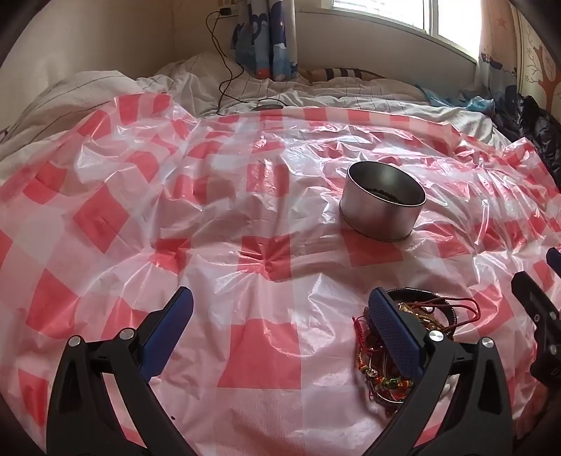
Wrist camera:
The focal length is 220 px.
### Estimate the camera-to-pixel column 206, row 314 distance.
Approx. 0.157 m.

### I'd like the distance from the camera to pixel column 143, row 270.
Approx. 0.181 m.

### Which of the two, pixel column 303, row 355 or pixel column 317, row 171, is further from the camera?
Pixel column 317, row 171.

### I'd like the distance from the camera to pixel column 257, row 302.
Approx. 0.169 m.

